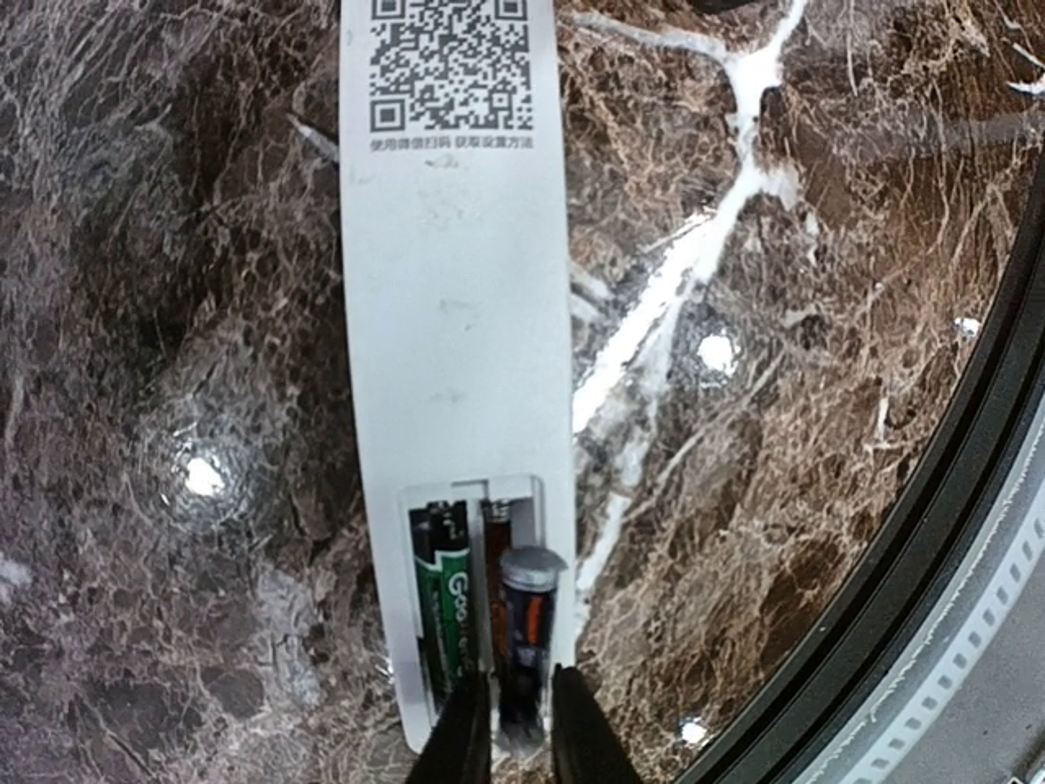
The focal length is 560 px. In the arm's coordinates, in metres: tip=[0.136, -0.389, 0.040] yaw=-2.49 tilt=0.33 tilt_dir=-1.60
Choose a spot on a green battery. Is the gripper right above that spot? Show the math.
Green battery: at (441, 539)
Spot straight below the gripper: (520, 686)
Offset right in the picture ~ -0.012 m
Offset up in the picture ~ 0.029 m
Picture right, in the arm's axes = (cos(yaw), sin(yaw)) = (cos(-2.49), sin(-2.49)) = (-0.795, -0.606)
Picture up, in the arm's axes = (-sin(yaw), cos(yaw)) = (0.606, -0.795)
Move = offset right * picture right + offset up * picture up = -0.012 * (-0.795, -0.606) + 0.029 * (0.606, -0.795) = (0.027, -0.016) m
Goal = tip + move = (0.136, -0.389) + (0.027, -0.016) = (0.163, -0.405) m
Distance to move = sqrt(0.027**2 + (-0.016)**2) = 0.031 m
Lined up (within 0.02 m)? 0.031 >= 0.02, so no
